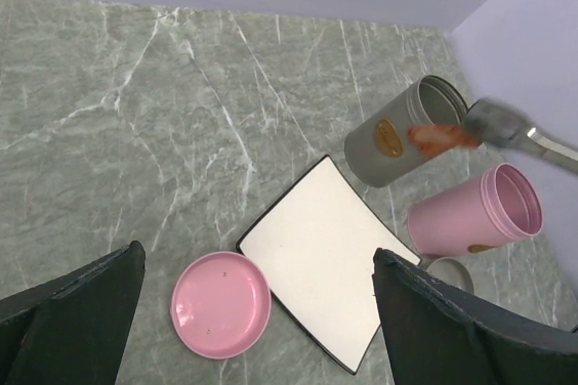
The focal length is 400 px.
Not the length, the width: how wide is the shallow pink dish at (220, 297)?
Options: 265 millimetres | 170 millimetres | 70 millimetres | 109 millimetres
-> 109 millimetres
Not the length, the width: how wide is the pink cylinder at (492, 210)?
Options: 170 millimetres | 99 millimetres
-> 99 millimetres
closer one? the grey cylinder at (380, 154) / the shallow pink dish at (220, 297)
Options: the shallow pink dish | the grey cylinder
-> the shallow pink dish
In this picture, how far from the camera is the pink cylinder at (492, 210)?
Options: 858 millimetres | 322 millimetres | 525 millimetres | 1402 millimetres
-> 525 millimetres
